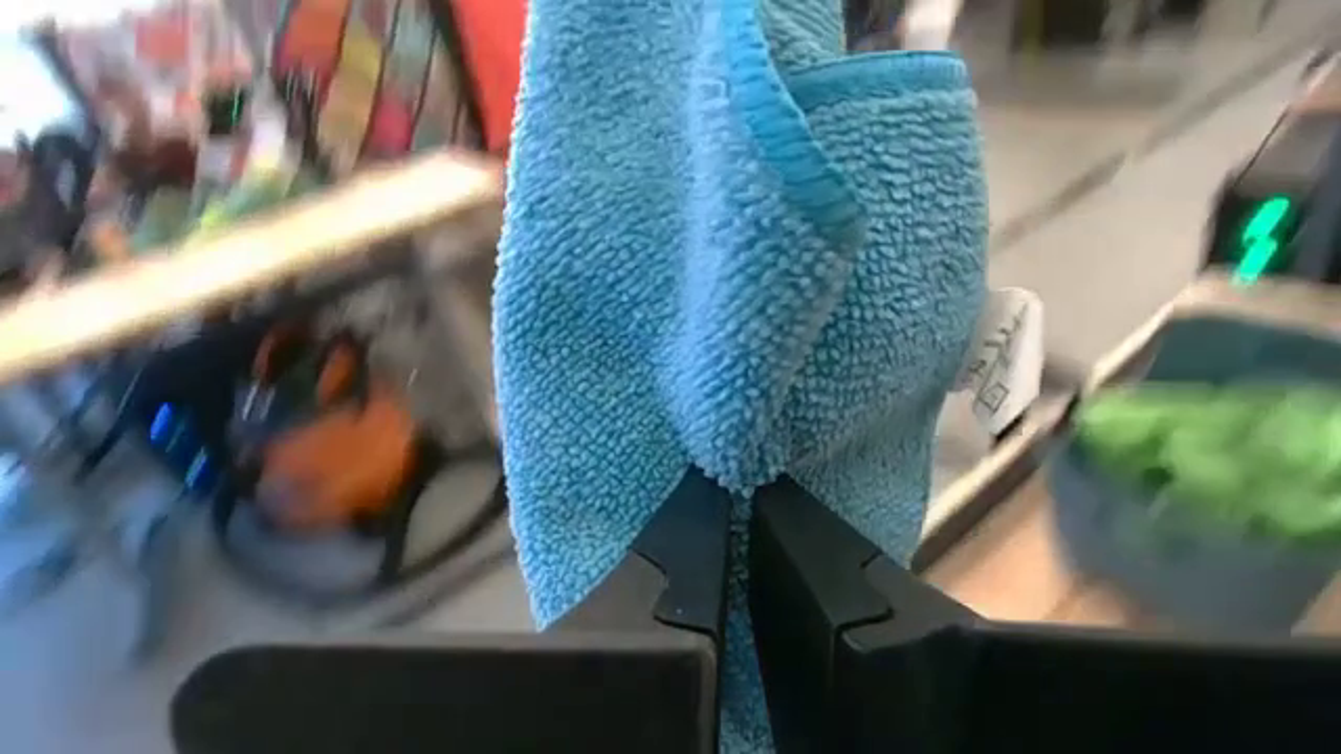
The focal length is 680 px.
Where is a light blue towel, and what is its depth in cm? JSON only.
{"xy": [738, 294], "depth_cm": 9.2}
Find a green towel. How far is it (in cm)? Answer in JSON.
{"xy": [1230, 449], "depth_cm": 49.1}
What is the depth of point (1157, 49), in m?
4.959
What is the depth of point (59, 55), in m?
1.770
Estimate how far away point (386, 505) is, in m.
2.222
